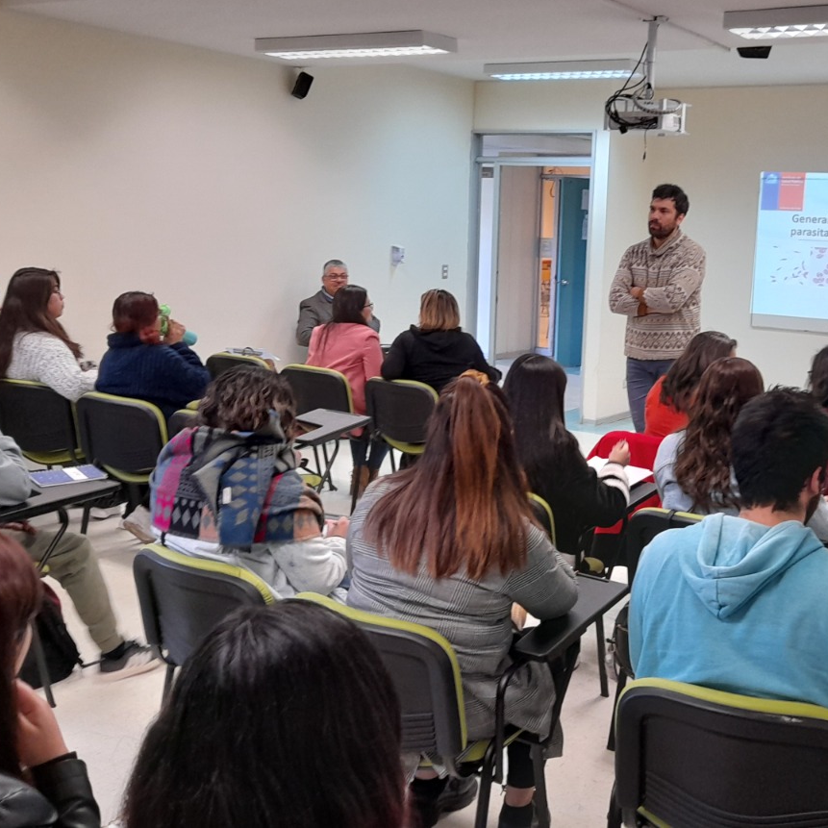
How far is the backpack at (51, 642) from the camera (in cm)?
246.9
